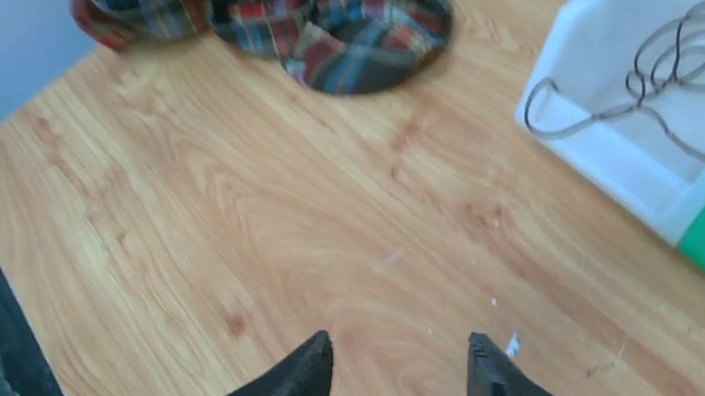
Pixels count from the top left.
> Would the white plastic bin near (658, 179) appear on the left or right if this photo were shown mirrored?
left
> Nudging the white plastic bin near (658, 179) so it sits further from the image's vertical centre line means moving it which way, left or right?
right
